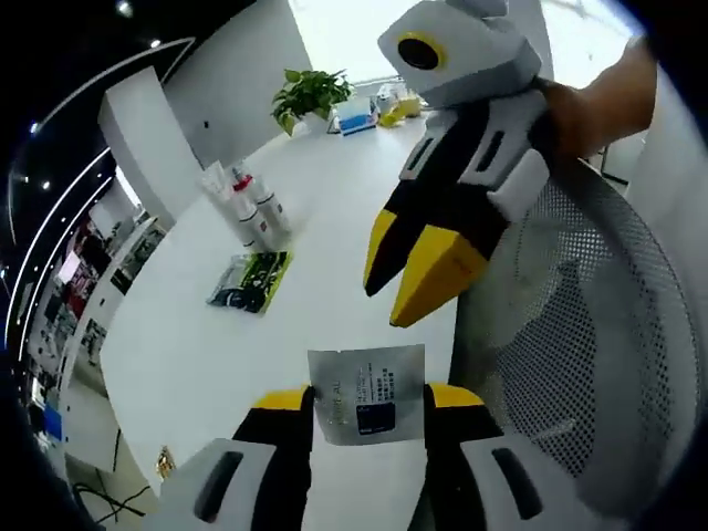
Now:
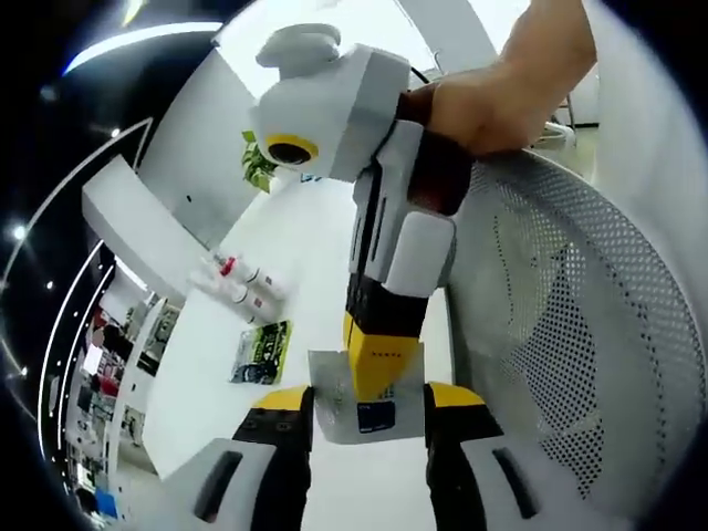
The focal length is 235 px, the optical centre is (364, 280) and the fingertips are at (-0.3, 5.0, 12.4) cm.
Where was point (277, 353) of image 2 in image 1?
[268, 282]
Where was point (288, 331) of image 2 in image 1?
[286, 262]
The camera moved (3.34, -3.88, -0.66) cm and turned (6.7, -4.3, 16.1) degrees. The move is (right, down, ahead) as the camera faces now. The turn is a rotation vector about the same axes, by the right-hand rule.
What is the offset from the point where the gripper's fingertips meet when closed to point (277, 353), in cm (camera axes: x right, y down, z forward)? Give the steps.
Match in image 1: (268, 282)
Lens distortion: too large to triangulate
Estimated depth ≈ 34.3 cm
Right of the camera ≈ -14.0 cm
Down from the camera ≈ 11.6 cm
Offset = (right, down, depth) - fingertips = (-14.0, 11.6, 34.3) - (-0.3, 5.0, 12.4) = (-13.7, 6.6, 21.9) cm
Between the fingers? no
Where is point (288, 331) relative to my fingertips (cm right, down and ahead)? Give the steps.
Match in image 1: (286, 262)
Lens distortion: too large to triangulate
Estimated depth ≈ 36.2 cm
Right of the camera ≈ -12.5 cm
Down from the camera ≈ 8.3 cm
Offset = (right, down, depth) - fingertips = (-12.5, 8.3, 36.2) - (-0.3, 5.0, 12.4) = (-12.2, 3.3, 23.8) cm
Between the fingers? no
